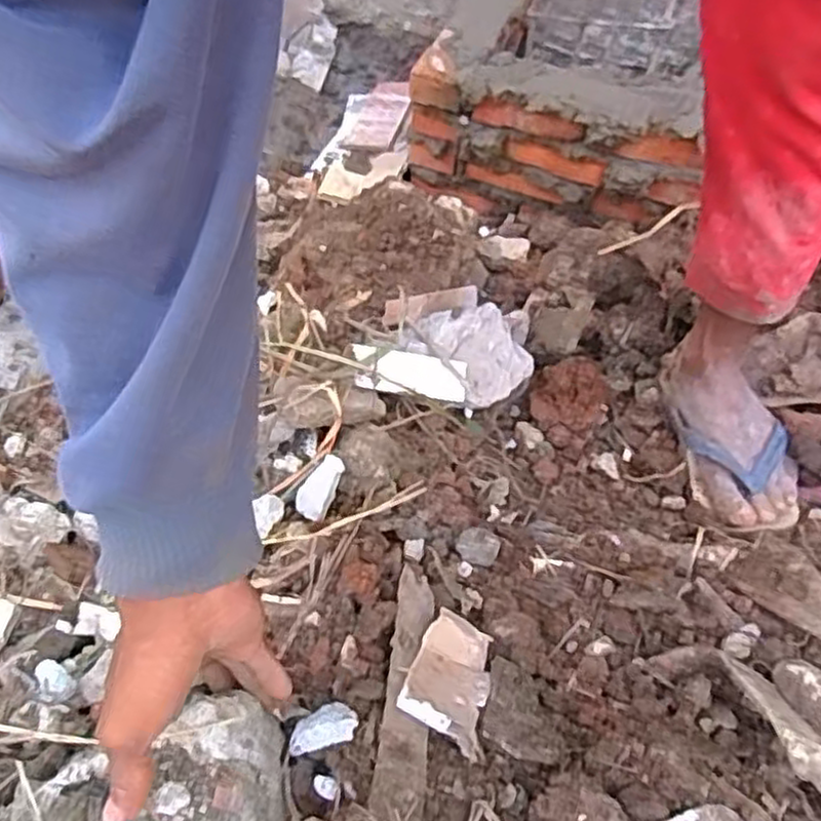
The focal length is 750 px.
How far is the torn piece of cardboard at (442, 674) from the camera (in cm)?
47.2
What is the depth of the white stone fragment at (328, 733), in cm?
45.2
